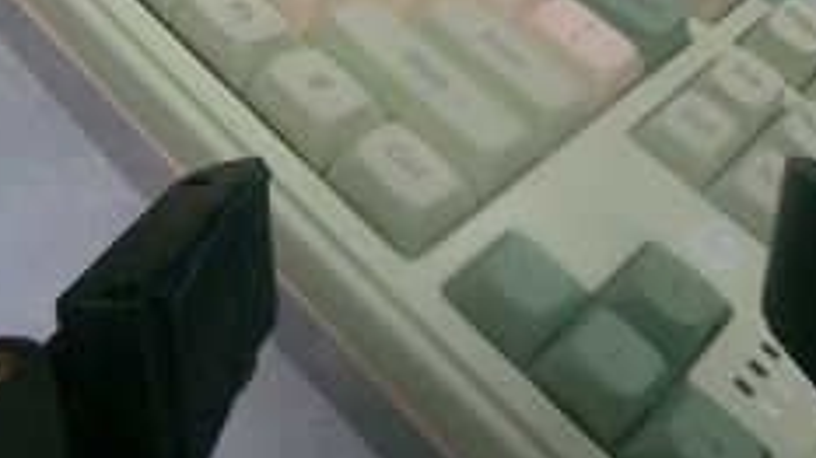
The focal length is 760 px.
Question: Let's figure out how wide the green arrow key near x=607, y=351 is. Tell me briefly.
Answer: 0.7 inches, roughly.

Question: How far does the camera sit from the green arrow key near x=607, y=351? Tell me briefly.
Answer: The green arrow key near x=607, y=351 sits about 4.8 inches away.

